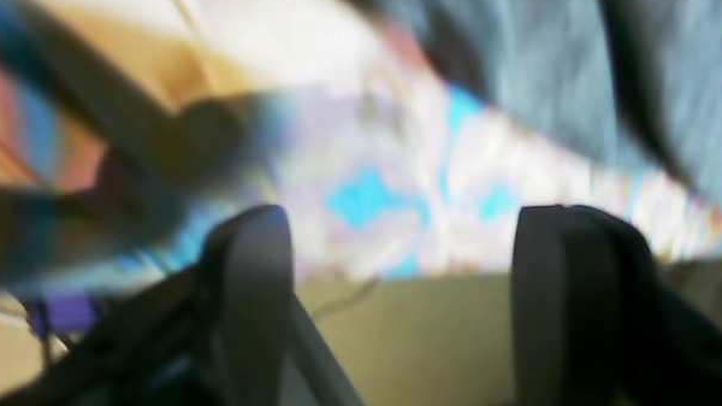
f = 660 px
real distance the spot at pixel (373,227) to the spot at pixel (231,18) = 6 cm.
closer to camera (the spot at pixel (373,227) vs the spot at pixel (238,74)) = The spot at pixel (238,74).
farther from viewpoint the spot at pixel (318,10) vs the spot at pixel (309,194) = The spot at pixel (309,194).
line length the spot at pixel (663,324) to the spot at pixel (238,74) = 8 cm.
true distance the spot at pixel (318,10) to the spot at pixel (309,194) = 4 cm.
